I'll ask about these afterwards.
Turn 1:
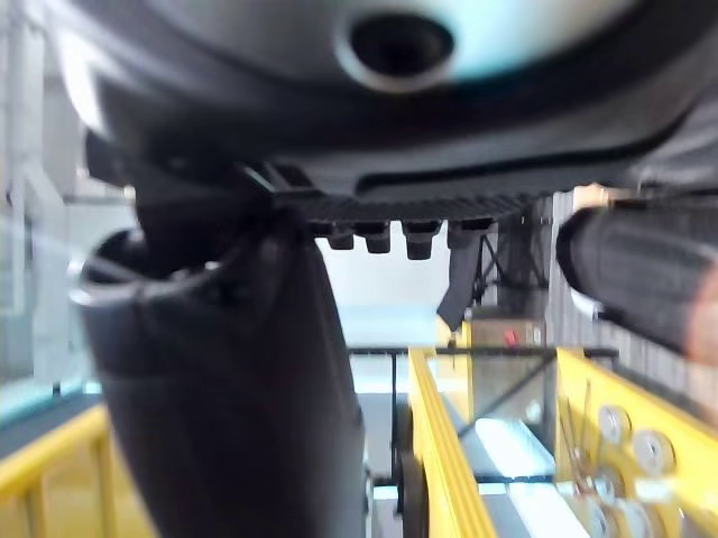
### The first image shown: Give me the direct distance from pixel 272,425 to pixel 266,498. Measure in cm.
approx. 1.7 cm

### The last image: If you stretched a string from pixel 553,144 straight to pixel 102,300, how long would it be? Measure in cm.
approx. 7.4 cm

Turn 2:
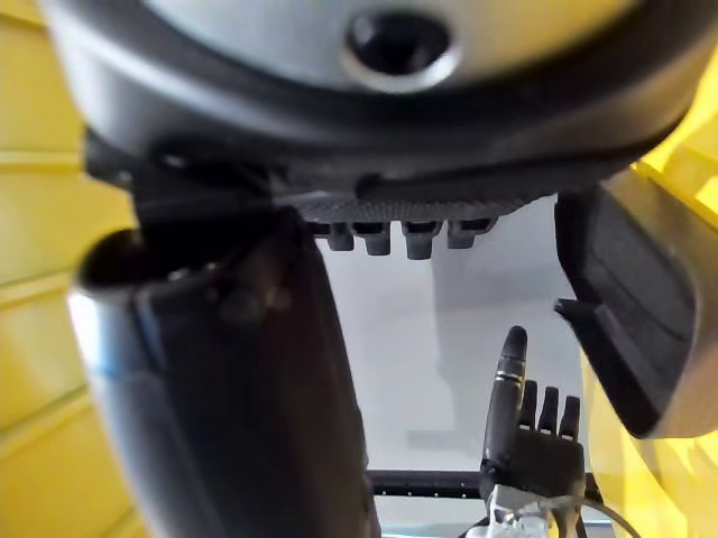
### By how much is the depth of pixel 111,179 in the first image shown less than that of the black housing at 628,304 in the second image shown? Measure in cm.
6.5 cm

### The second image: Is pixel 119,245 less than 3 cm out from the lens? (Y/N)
N

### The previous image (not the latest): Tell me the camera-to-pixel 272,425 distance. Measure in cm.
approx. 6.4 cm

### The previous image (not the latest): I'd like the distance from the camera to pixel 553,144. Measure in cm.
approx. 5.1 cm

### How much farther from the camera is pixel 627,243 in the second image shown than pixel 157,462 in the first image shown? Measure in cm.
5.9 cm

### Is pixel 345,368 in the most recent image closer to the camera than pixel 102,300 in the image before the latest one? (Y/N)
N

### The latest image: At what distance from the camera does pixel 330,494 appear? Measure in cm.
approx. 7.2 cm

